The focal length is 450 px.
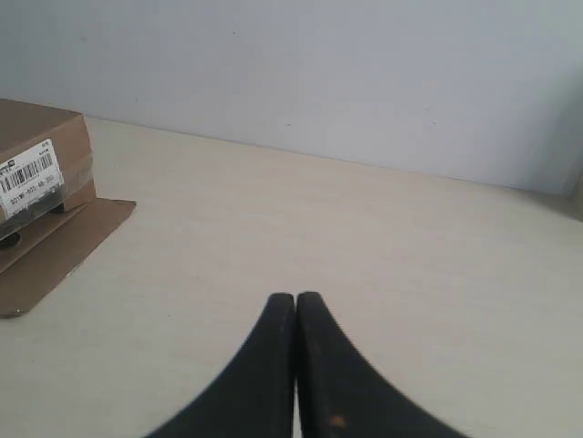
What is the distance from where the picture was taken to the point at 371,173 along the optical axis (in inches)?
26.16

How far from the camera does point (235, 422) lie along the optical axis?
0.208ft

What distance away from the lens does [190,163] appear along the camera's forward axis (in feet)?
2.037

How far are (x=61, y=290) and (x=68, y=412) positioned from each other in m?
0.121

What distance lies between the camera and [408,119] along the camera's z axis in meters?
0.638

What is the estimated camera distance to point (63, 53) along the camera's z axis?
0.674 meters

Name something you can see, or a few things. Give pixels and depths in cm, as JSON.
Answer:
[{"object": "label", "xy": [27, 179], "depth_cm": 38.4}]

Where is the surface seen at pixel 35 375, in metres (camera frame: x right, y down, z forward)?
(-0.178, 0.122, 0.316)

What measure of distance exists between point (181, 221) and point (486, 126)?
431 millimetres

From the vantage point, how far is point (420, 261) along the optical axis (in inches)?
18.92

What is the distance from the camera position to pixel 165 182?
0.567 metres

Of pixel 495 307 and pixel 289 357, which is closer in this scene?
pixel 289 357

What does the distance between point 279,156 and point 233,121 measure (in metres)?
0.088

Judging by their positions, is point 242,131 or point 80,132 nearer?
point 80,132

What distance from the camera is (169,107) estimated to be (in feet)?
2.267

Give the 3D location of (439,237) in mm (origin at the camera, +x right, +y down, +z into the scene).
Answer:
(175, 43, 528)

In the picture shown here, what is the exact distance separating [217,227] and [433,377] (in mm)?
262
